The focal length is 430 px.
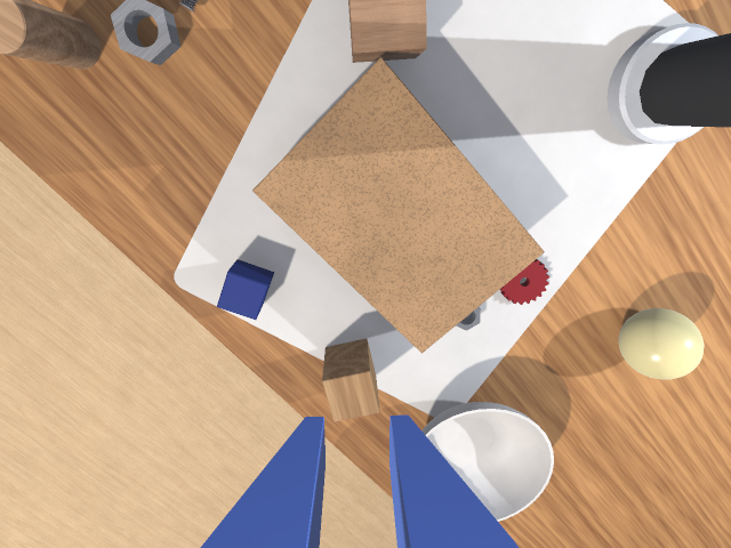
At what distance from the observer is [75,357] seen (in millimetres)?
1309

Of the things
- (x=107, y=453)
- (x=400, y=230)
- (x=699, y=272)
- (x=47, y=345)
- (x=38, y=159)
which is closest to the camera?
(x=400, y=230)

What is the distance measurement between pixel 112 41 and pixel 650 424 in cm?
64.0

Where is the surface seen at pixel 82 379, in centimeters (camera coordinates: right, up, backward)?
(-87.4, -32.7, -133.5)

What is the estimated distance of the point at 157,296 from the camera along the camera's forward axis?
49.34 inches

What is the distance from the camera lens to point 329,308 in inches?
16.53

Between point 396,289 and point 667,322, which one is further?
point 667,322

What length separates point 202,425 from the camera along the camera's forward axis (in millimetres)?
1408

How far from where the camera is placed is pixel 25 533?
1.531 metres

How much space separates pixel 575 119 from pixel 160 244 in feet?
1.252

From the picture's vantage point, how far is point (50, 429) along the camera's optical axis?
1.391 m

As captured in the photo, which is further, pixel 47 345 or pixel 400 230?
pixel 47 345

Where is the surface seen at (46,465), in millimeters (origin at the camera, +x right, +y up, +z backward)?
(-1062, -636, -1437)

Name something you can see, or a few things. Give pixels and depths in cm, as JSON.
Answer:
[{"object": "cylinder", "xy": [46, 35], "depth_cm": 27.7}, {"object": "block", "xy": [350, 380], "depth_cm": 37.7}, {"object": "bowl", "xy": [495, 453], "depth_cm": 48.1}, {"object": "gear", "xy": [529, 287], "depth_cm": 41.1}, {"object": "box", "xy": [399, 210], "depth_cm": 33.4}, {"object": "cube", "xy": [244, 289], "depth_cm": 37.2}]

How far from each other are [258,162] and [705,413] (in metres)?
0.544

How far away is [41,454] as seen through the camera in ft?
4.666

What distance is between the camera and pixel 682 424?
19.06 inches

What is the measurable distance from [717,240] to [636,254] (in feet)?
0.255
